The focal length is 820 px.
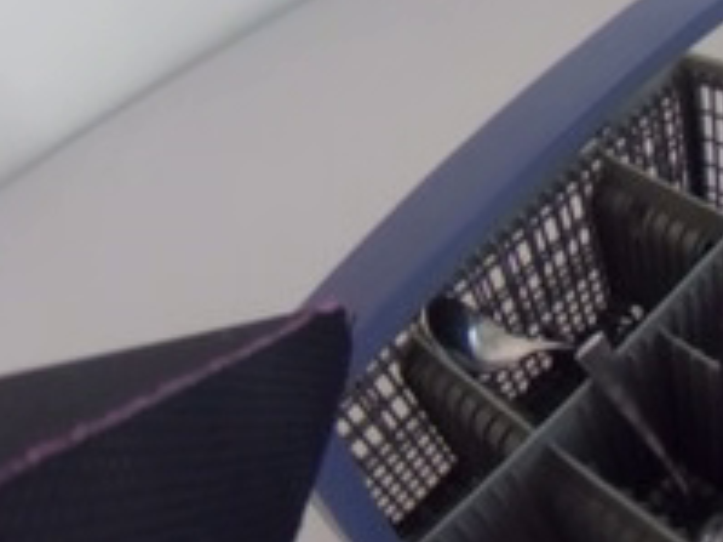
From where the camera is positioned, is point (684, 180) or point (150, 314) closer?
point (684, 180)

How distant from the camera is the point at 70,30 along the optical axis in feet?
2.043

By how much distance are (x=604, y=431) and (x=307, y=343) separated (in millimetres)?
174

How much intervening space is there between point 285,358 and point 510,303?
21.7 centimetres

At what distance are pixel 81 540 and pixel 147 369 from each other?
1.9 cm

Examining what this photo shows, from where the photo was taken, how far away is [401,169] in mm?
499

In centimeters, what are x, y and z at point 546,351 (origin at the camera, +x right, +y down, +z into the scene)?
(6.5, 2.9, 28.8)

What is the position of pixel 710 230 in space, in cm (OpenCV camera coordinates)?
(12.1, -1.2, 27.0)

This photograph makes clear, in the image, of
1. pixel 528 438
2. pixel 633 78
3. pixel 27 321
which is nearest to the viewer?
pixel 633 78

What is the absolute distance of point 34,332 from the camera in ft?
1.724

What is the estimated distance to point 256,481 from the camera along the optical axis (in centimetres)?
8.4

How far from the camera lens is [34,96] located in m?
0.642

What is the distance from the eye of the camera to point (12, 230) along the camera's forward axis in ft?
2.005

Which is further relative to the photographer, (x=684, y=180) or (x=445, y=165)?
(x=684, y=180)

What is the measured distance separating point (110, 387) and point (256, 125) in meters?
0.530

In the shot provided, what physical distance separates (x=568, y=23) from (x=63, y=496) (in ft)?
1.772

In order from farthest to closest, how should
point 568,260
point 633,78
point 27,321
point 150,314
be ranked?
point 27,321, point 150,314, point 568,260, point 633,78

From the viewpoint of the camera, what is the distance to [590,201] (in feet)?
0.992

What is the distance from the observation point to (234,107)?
608mm

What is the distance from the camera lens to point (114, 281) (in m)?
0.527

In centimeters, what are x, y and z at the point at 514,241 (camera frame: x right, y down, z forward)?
(5.3, -1.0, 28.7)

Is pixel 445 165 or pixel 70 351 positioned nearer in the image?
pixel 445 165
